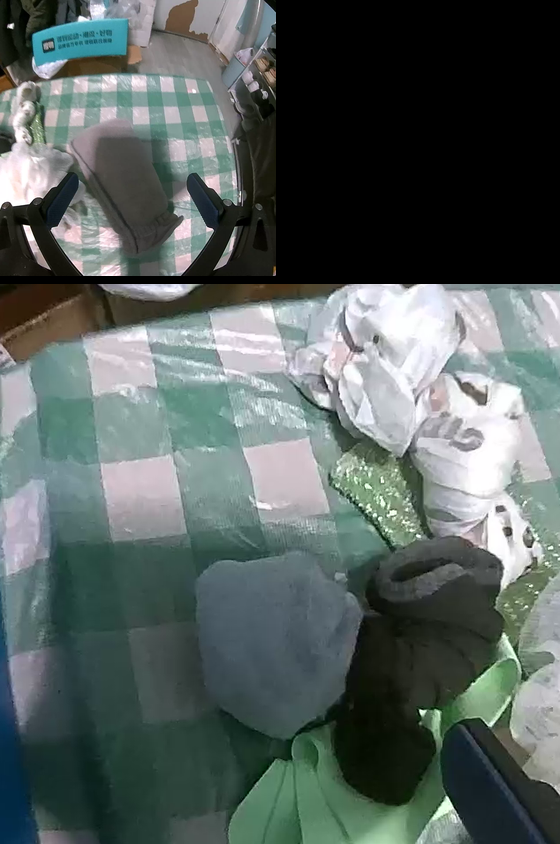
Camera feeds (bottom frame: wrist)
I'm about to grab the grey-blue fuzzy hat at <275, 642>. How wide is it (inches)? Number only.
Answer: 1.9
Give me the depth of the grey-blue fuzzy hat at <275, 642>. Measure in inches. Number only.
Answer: 6.4
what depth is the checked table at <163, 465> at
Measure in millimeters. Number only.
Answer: 218
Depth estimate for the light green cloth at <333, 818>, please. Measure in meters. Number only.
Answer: 0.168
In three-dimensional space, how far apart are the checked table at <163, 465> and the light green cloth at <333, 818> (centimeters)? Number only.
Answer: 15.0
